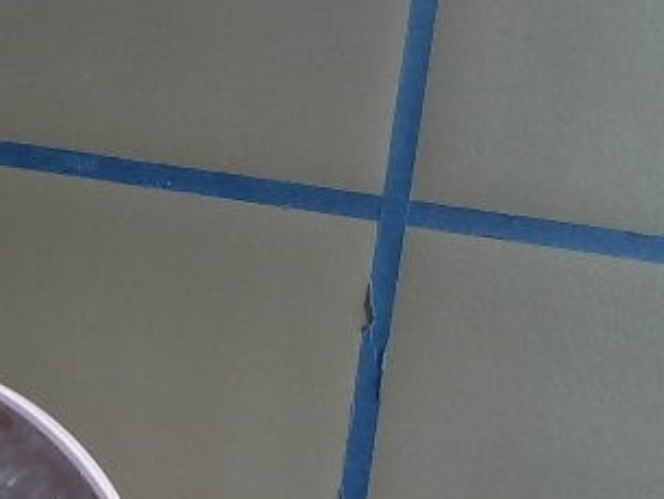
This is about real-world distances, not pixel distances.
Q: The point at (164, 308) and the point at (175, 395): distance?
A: Taking depth into account, the point at (164, 308) and the point at (175, 395) are 3.4cm apart.
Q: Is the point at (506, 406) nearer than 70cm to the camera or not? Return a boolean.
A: True
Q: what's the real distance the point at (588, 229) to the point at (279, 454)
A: Going straight from the point at (588, 229) to the point at (279, 454) covers 14.5cm.
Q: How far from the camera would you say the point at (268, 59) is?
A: Seen from the camera, the point at (268, 59) lies at a depth of 39.5cm.
